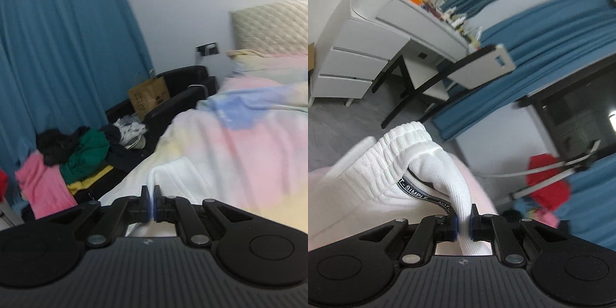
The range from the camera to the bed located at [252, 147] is 38 centimeters.
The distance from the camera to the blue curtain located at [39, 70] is 103 centimeters.
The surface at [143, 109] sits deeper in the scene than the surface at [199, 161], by 90 centimeters.
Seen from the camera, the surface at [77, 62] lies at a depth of 120 centimeters.
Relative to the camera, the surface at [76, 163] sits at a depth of 88 centimeters.
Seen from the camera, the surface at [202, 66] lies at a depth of 120 centimeters.
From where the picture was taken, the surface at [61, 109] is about 123 centimeters away.
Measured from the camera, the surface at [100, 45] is 128 centimeters away.
